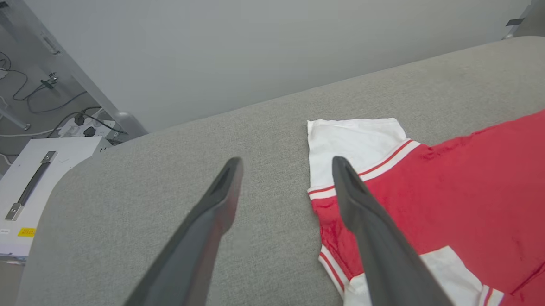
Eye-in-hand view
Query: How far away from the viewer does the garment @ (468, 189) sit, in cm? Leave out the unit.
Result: 25.9
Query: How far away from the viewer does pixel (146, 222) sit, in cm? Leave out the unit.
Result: 28.3
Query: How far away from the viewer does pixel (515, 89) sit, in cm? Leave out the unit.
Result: 35.2
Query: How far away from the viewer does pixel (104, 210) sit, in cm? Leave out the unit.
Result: 30.4
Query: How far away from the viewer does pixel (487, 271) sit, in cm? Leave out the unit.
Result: 21.1
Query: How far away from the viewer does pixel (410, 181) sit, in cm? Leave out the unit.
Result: 27.0
